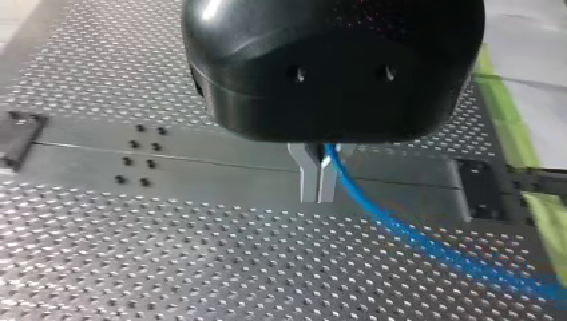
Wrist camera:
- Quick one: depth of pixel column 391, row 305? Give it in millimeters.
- around 446 mm
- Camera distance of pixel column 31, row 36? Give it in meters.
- around 0.672 m
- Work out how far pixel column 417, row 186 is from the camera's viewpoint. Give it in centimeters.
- around 55.2 cm
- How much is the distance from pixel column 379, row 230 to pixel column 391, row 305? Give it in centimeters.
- around 9.3 cm
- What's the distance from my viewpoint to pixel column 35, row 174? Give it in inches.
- around 20.0 in
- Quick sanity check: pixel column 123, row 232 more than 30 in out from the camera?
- no
